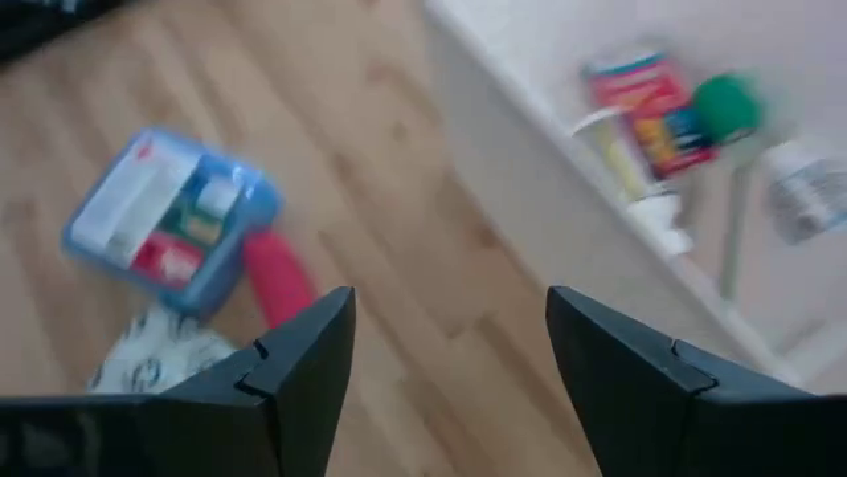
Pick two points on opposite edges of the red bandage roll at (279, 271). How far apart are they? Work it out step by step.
True size ≈ 4.4 cm
Edge pixels: (253, 285), (299, 262)
Size in the image = √((299 - 253)² + (285 - 262)²) = 51 px
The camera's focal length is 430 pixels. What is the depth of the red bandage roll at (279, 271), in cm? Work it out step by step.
Distance = focal length · true size / size in the image = 430 · 4.4 / 51 = 37.1 cm
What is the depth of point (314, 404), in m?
0.075
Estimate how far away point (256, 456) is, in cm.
5.4
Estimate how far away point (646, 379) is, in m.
0.069
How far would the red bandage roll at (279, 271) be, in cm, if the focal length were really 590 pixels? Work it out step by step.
Distance = focal length · true size / size in the image = 590 · 4.4 / 51 = 50.9 cm
